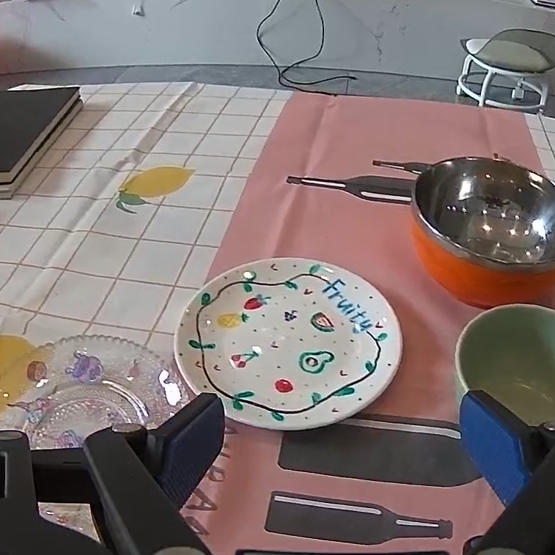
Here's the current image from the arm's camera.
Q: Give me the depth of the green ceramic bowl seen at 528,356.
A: 32.5cm
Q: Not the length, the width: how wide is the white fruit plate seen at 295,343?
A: 14.4cm
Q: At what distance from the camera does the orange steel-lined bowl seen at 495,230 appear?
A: 38.9cm
